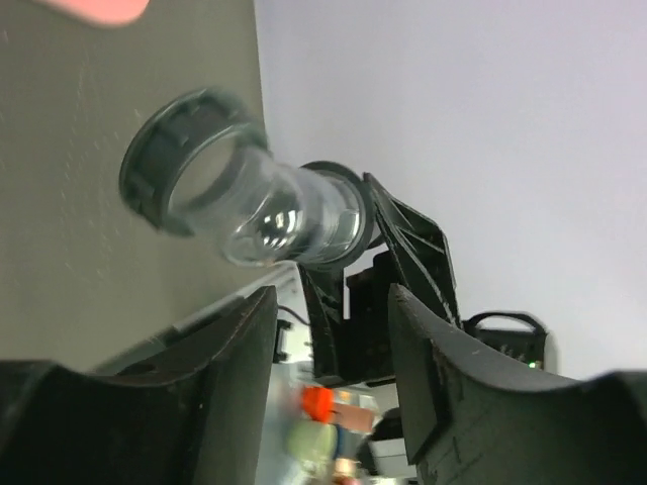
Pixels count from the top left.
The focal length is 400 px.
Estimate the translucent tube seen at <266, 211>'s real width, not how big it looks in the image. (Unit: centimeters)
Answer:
4.8cm.
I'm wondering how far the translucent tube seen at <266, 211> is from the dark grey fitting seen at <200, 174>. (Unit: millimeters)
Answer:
30mm.
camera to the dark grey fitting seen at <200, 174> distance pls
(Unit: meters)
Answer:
0.156m.
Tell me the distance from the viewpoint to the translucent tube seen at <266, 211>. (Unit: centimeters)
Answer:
16.7cm.
